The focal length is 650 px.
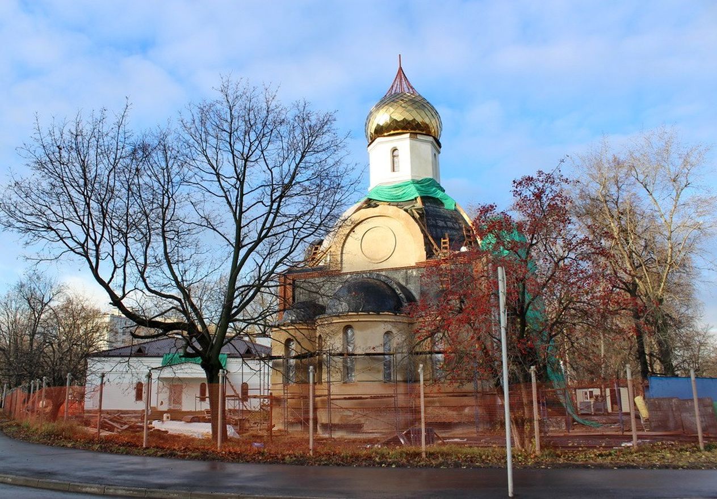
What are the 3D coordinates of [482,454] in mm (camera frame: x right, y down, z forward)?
(2541, 4214, 13430)

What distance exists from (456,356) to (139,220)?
30.9 ft

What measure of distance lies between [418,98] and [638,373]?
60.5 ft

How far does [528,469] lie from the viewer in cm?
1197

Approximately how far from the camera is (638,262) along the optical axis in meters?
26.6

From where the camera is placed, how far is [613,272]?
76.6 feet

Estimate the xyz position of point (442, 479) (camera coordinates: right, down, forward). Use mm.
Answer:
(1414, 3874, 11008)

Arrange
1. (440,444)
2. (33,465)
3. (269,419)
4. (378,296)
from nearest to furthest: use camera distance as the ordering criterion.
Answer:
1. (33,465)
2. (440,444)
3. (269,419)
4. (378,296)

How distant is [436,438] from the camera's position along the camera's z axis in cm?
1658

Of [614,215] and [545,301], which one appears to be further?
[614,215]

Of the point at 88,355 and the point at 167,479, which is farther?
the point at 88,355

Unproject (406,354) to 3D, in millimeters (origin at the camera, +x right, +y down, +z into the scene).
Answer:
(1728, 3816, 23703)

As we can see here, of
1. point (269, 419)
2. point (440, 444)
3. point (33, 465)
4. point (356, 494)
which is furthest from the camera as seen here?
point (269, 419)

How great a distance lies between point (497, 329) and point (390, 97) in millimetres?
20760

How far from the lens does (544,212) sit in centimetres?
1540

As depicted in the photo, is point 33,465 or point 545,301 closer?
point 33,465

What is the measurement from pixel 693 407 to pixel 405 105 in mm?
21138

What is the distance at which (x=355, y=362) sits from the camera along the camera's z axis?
23578mm

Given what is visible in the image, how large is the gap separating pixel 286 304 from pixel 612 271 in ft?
39.4

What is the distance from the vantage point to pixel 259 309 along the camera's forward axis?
136 feet

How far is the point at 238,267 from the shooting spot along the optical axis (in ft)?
60.4

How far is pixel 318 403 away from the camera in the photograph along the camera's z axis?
2345 centimetres

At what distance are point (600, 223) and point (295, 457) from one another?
58.7 ft
